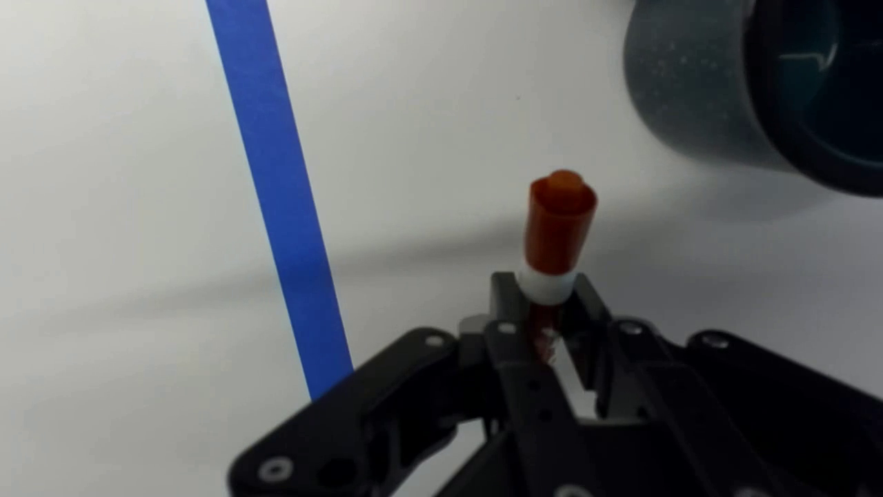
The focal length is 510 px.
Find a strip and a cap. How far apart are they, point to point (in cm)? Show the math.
Strip: at (276, 172), depth ~ 21.6 cm
Cap: at (561, 231), depth ~ 12.8 cm
Gap across the image ~ 10.5 cm
Depth gap = 21.6 - 12.8 = 8.8 cm
Straight-line distance = sqrt(gap across the image**2 + depth gap**2) = sqrt(10.5**2 + 8.8**2) = 13.7 cm
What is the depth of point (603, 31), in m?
0.212
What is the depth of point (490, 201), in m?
0.227
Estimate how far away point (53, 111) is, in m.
0.204
